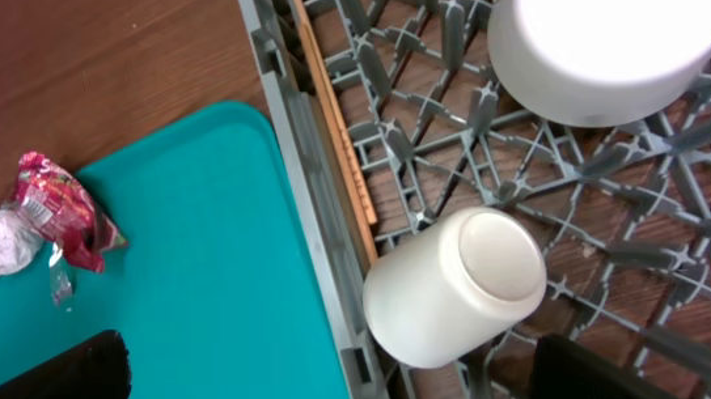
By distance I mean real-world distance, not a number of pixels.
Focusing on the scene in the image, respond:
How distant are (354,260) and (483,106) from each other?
11.8cm

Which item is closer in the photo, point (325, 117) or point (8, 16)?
point (325, 117)

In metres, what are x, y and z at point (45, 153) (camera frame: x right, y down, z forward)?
(-0.315, -0.046, 0.408)

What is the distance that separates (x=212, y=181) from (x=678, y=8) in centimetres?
32.2

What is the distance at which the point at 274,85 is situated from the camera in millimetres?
243

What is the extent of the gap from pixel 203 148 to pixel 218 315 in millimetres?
144

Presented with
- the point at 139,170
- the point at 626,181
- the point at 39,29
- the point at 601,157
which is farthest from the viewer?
the point at 39,29

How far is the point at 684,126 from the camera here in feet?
0.884

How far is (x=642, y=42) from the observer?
0.688ft

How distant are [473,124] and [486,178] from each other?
45 millimetres

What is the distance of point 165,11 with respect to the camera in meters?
0.391

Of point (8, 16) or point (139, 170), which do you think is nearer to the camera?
point (139, 170)

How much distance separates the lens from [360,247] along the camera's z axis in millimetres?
288

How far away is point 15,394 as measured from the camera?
6.1 centimetres

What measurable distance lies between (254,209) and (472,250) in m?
0.203

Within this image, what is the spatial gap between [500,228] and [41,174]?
15.29 inches

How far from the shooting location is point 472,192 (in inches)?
12.21

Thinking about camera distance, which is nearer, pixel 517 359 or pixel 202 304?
pixel 517 359

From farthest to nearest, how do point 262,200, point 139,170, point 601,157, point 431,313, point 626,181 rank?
point 139,170 > point 262,200 > point 626,181 > point 601,157 > point 431,313

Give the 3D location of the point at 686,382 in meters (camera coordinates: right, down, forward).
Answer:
(0.203, 0.113, 0.272)

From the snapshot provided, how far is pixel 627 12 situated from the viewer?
21.1 centimetres

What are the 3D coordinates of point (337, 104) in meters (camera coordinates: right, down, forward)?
(-0.014, -0.072, 0.320)

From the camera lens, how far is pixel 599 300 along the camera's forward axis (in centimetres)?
26.7
